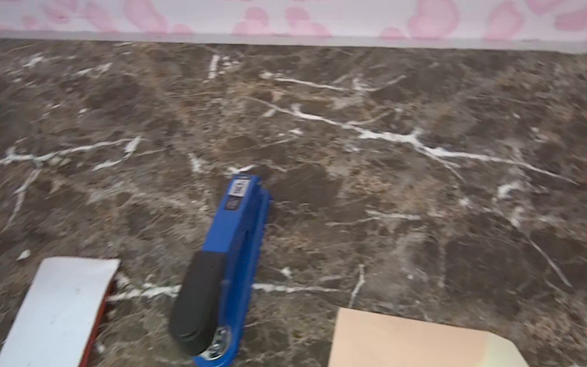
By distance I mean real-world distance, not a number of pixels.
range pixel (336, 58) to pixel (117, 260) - 30.1 cm.
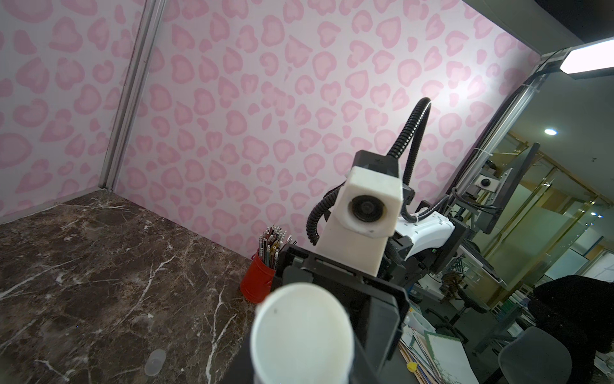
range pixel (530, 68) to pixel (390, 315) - 92.2 cm.
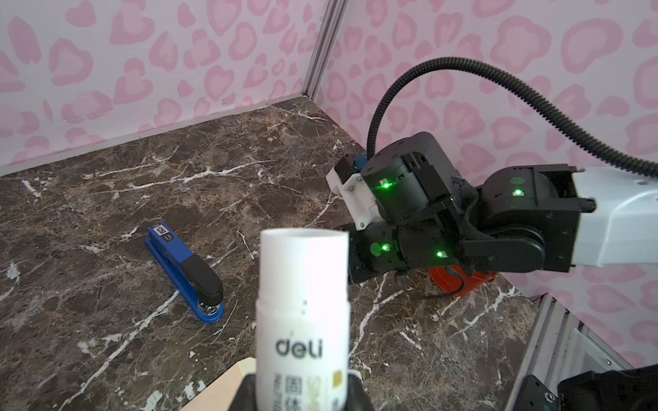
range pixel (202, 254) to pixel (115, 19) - 34.8 cm.
